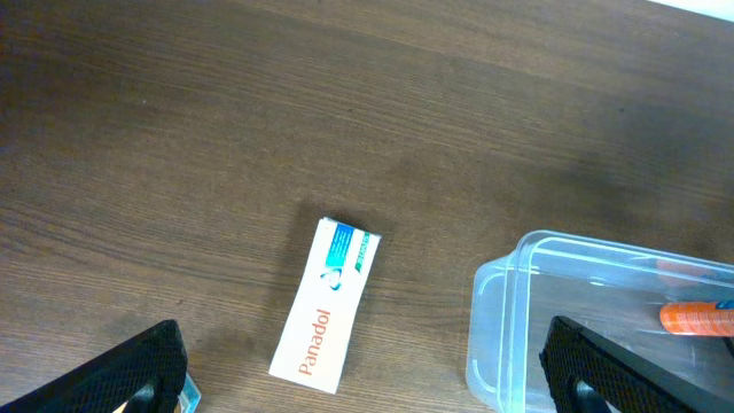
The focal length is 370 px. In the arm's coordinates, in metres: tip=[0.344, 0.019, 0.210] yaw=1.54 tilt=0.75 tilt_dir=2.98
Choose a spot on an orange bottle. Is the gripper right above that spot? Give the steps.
Orange bottle: pixel (692, 319)
Going straight down, the gripper lands at: (333, 324)
Gap right in the image: about 0.302 m
Gap up in the image: about 0.005 m
Image right, in the arm's axes = (cos(yaw), sin(yaw)) = (cos(1.54), sin(1.54)) = (0.031, 1.000)
Image up, in the arm's axes = (-sin(yaw), cos(yaw)) = (-1.000, 0.031)
Move = gap right * image right + gap up * image up = 0.302 * (0.031, 1.000) + 0.005 * (-1.000, 0.031) = (0.004, 0.302) m
Goal = tip + move = (0.344, 0.019) + (0.004, 0.302) = (0.348, 0.321) m
Length of the move = sqrt(0.004^2 + 0.302^2) = 0.302 m
Lined up (within 0.02 m)? 0.302 >= 0.02, so no
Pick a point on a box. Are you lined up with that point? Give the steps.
Box: pixel (306, 363)
Going straight down, the gripper lands at: (333, 324)
Gap right in the image: about -0.018 m
Gap up in the image: about -0.028 m
Image right, in the arm's axes = (cos(yaw), sin(yaw)) = (cos(1.54), sin(1.54)) = (0.031, 1.000)
Image up, in the arm's axes = (-sin(yaw), cos(yaw)) = (-1.000, 0.031)
Move = gap right * image right + gap up * image up = -0.018 * (0.031, 1.000) + (-0.028) * (-1.000, 0.031) = (0.027, -0.019) m
Goal = tip + move = (0.344, 0.019) + (0.027, -0.019) = (0.371, 0.000) m
Length of the move = sqrt(0.027^2 + (-0.019)^2) = 0.033 m
Lined up (within 0.02 m)? 0.033 >= 0.02, so no
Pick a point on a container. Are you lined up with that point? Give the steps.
Container: pixel (602, 282)
Going straight down, the gripper lands at: (333, 324)
Gap right in the image: about 0.252 m
Gap up in the image: about 0.038 m
Image right, in the arm's axes = (cos(yaw), sin(yaw)) = (cos(1.54), sin(1.54)) = (0.031, 1.000)
Image up, in the arm's axes = (-sin(yaw), cos(yaw)) = (-1.000, 0.031)
Move = gap right * image right + gap up * image up = 0.252 * (0.031, 1.000) + 0.038 * (-1.000, 0.031) = (-0.030, 0.253) m
Goal = tip + move = (0.344, 0.019) + (-0.030, 0.253) = (0.314, 0.272) m
Length of the move = sqrt((-0.030)^2 + 0.253^2) = 0.255 m
Lined up (within 0.02 m)? 0.255 >= 0.02, so no
